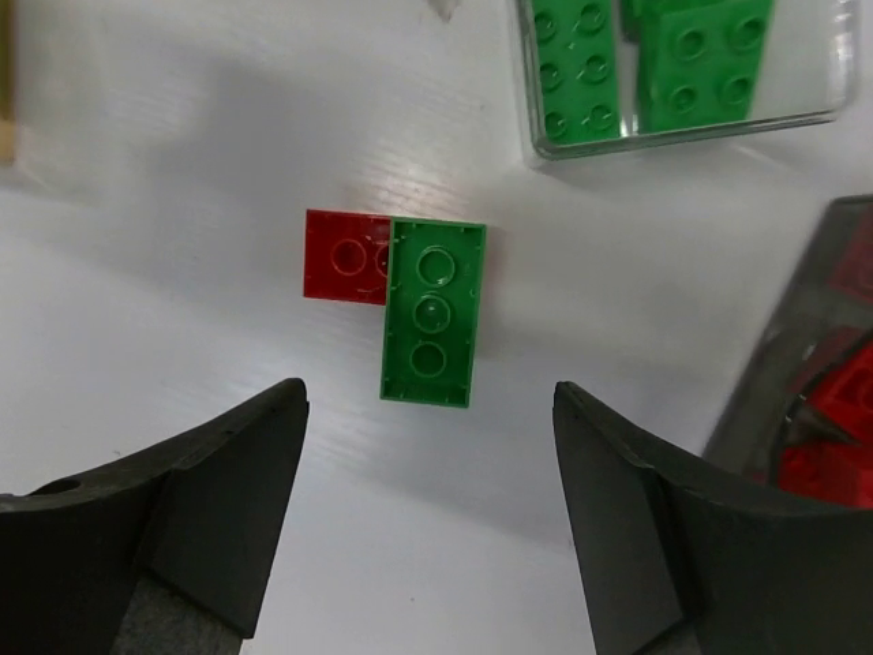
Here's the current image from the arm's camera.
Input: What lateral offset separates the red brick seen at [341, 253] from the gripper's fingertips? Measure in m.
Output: Left: 0.033 meters
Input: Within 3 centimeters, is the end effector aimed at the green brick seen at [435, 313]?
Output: Yes
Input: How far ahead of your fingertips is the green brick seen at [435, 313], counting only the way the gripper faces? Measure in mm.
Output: 40 millimeters
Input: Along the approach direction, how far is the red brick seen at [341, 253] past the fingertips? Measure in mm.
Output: 61 millimeters
